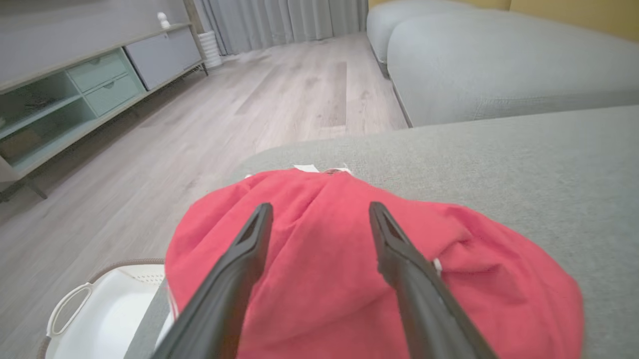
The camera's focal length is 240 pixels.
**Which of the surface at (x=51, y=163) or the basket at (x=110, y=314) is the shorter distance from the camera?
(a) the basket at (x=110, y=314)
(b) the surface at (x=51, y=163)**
(a)

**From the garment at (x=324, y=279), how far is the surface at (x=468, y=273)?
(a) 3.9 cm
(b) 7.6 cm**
(b)

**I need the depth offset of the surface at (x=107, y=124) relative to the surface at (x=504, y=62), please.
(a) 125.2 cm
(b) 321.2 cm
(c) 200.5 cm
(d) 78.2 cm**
(a)

